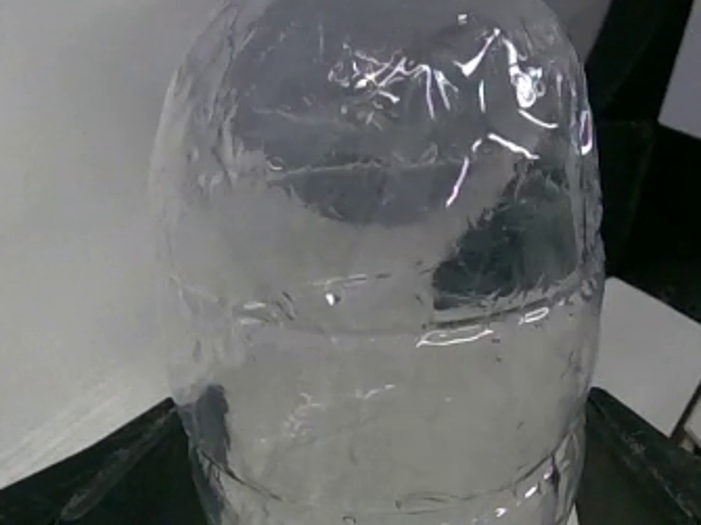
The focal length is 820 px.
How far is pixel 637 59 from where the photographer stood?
0.716 ft

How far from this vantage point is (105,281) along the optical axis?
0.439 m

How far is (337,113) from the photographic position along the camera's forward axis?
116 mm

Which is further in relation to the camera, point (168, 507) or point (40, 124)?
point (40, 124)

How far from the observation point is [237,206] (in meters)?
0.120

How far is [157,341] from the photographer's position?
0.434m

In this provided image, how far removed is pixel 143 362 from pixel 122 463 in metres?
0.328

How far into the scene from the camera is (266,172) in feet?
0.386

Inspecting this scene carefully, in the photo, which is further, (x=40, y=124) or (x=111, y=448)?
(x=40, y=124)

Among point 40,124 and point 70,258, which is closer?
point 70,258

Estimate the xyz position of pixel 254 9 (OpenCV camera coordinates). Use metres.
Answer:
(-0.013, -0.036, 0.119)

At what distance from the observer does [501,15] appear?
0.401ft

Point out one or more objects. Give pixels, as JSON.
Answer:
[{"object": "bottle", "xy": [386, 172]}]

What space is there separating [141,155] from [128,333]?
117mm

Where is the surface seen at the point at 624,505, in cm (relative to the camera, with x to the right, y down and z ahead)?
(3.6, 3.2, 10.4)

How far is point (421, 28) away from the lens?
11.9cm

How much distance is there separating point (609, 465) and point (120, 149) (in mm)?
421
